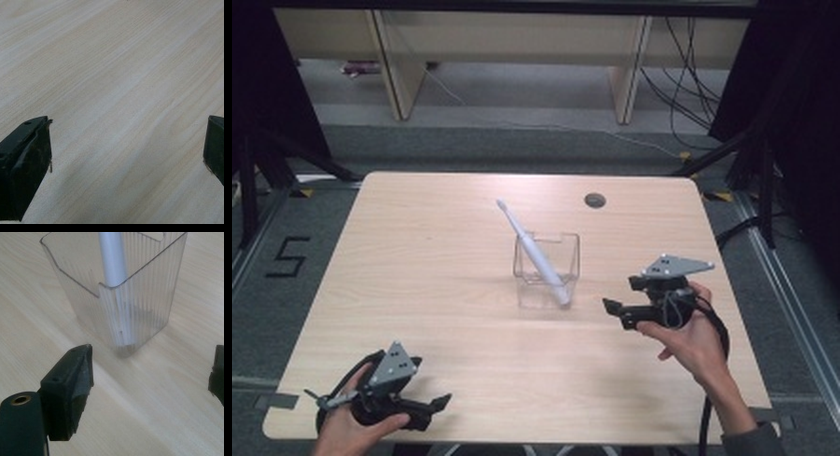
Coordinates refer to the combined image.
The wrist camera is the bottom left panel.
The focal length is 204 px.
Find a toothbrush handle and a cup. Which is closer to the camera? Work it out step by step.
Toothbrush handle: pixel (112, 256), depth ≈ 19.5 cm
Cup: pixel (123, 293), depth ≈ 15.3 cm
Depths: 15.3 < 19.5
Closer: cup
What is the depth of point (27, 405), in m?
0.062
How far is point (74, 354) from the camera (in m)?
0.087
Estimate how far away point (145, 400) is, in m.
0.206
